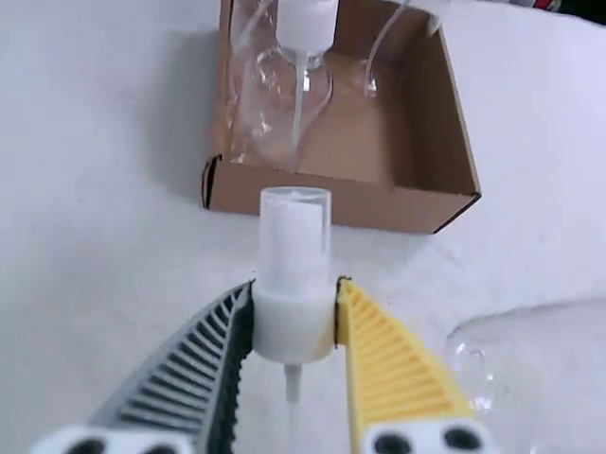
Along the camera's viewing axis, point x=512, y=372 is 29.8cm out.
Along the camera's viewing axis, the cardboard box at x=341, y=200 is 28.9cm out.
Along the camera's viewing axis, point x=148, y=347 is 24.9cm out.
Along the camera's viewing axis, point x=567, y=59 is 51.0cm out.
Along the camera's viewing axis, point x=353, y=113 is 37.8cm out.
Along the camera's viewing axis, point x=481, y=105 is 42.3cm out.
